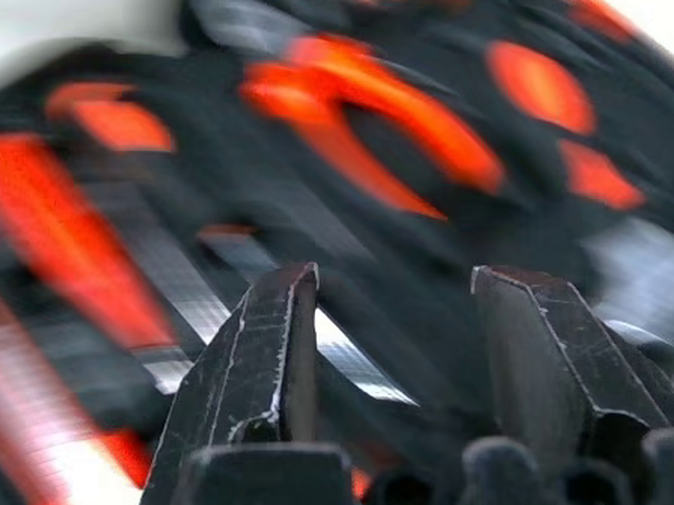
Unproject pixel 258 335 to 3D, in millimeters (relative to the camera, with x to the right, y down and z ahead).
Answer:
(-10, 10, 74)

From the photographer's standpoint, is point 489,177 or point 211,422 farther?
point 489,177

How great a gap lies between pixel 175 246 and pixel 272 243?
0.100 feet

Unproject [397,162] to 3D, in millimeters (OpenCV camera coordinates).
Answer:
(20, -30, 200)

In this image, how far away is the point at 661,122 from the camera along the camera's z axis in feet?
0.710

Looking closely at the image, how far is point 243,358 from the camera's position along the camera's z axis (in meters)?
0.070

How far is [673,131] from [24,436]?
23.7cm

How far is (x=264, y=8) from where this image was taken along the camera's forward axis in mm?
230

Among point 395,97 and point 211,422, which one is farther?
point 395,97

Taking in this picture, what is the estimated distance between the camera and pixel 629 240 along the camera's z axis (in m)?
0.194

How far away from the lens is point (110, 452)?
0.163 m

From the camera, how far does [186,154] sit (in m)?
0.205

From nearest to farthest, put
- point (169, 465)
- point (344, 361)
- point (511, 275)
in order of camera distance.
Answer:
point (169, 465)
point (511, 275)
point (344, 361)

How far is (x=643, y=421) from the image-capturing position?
60 mm

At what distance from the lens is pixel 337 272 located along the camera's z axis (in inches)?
7.34

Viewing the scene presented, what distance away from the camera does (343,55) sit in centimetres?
21.8

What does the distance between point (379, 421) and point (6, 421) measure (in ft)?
0.346

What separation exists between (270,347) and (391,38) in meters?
0.185

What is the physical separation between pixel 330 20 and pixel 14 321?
0.152m

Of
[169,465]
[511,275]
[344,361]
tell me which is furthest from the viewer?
[344,361]

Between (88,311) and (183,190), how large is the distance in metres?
0.049

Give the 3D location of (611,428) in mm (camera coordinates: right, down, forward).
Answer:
(29, 19, 62)

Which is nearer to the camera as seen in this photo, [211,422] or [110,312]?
[211,422]
